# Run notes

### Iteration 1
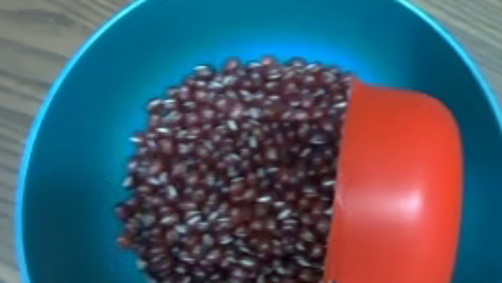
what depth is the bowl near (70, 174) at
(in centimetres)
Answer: roughly 23.2 centimetres
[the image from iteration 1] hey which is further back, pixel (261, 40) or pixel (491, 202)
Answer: pixel (261, 40)

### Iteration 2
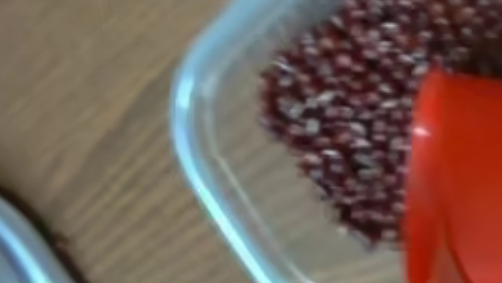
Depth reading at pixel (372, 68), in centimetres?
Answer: roughly 20.7 centimetres

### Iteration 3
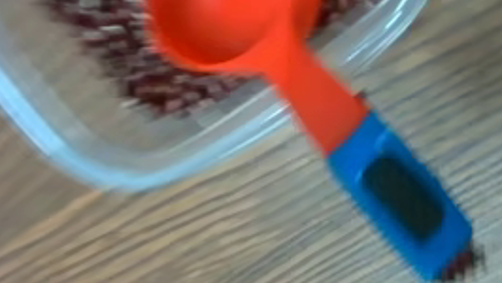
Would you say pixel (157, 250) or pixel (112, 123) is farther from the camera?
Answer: pixel (157, 250)
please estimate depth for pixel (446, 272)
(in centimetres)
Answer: roughly 16.9 centimetres
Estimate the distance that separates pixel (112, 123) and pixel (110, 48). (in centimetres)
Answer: roughly 3.1 centimetres
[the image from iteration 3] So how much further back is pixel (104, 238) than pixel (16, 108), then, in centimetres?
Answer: roughly 10.3 centimetres
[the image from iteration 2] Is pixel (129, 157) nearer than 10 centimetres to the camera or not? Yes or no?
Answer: no
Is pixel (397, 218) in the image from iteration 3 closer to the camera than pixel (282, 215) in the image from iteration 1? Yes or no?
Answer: yes
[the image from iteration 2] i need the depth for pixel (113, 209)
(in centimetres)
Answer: roughly 34.7 centimetres
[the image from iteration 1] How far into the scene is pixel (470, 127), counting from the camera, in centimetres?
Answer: roughly 21.7 centimetres
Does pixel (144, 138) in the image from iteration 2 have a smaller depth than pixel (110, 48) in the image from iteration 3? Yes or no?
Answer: no
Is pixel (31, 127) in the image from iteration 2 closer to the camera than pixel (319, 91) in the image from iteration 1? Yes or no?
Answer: no
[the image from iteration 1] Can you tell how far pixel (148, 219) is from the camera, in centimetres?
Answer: roughly 25.5 centimetres
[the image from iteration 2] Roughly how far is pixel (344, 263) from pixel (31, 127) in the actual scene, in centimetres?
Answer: roughly 19.2 centimetres
